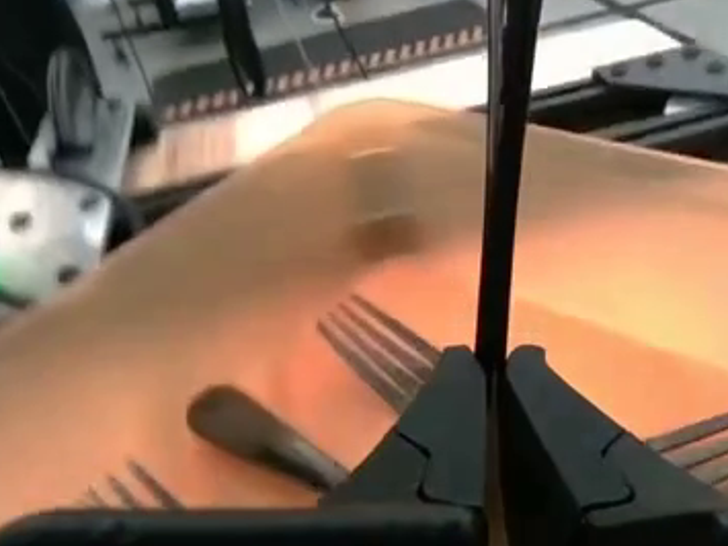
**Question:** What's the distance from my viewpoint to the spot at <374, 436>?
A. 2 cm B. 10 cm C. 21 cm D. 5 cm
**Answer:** C

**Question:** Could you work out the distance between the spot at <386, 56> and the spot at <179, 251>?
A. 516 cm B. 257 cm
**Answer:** B

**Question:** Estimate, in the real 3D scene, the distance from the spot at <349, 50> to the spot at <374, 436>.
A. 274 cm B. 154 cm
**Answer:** A

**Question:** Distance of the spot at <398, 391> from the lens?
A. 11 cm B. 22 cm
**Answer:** B

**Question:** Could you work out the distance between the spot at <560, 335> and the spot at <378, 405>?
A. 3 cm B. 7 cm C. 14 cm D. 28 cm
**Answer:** B

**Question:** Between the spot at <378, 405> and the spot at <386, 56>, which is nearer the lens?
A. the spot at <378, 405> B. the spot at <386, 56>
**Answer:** A

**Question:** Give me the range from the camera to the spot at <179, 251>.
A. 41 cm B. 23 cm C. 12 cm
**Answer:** B

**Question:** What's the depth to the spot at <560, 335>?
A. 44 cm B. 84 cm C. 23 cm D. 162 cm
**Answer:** C

